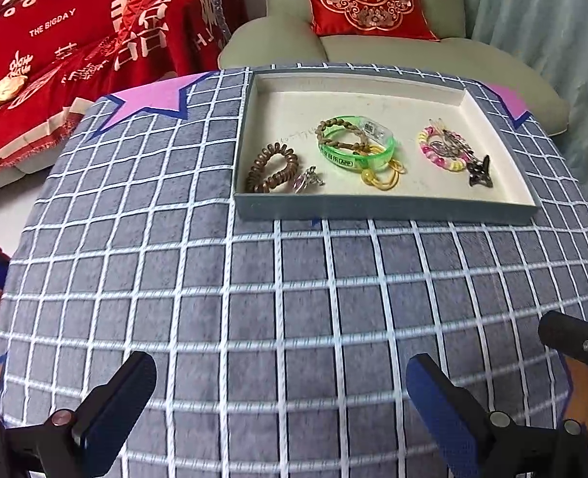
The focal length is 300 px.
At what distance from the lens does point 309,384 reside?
17.7 centimetres

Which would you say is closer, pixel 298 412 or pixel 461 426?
pixel 461 426

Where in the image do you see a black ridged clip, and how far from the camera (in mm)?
(480,172), 257 mm

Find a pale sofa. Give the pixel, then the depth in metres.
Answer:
(373,51), 0.664 metres

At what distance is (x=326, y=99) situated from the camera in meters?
0.34

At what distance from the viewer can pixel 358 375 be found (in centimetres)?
17.9

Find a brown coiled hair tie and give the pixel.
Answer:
(271, 167)

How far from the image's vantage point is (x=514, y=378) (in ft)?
0.55

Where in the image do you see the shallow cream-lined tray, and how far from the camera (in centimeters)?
(383, 211), 23.2 centimeters

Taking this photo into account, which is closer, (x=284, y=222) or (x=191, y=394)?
(x=191, y=394)

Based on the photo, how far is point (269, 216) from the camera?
23.9 centimetres

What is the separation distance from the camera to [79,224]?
0.25 m

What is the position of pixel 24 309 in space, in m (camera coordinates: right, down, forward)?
(-0.265, 0.061, 0.199)

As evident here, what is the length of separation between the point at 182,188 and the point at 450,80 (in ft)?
1.45

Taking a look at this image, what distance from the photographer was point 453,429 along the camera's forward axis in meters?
0.06

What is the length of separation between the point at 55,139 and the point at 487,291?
1194mm

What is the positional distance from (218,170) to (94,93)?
77.8 cm

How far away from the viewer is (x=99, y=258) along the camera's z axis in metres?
0.23

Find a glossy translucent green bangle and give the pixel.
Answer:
(379, 159)

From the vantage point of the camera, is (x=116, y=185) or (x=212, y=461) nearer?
(x=212, y=461)

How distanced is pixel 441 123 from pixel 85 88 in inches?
37.51

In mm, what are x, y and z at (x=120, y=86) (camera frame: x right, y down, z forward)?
(-489, -457, 680)
